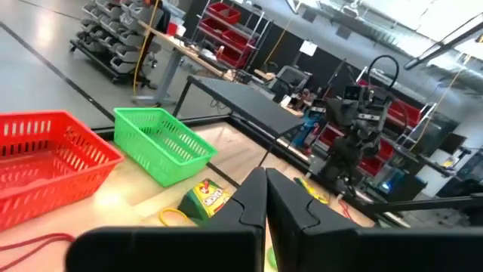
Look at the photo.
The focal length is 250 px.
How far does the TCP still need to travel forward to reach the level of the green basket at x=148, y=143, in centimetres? Something like 23.5 centimetres.
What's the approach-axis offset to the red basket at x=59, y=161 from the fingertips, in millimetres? About 181 millimetres.
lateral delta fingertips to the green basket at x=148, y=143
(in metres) 0.150 metres to the left, approximately.
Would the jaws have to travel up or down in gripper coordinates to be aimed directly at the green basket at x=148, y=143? Move the gripper down.
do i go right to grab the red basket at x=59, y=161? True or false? False.
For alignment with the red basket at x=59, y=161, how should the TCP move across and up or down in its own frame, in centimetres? It's 24.4 centimetres to the left and 7.7 centimetres down in the gripper's frame.
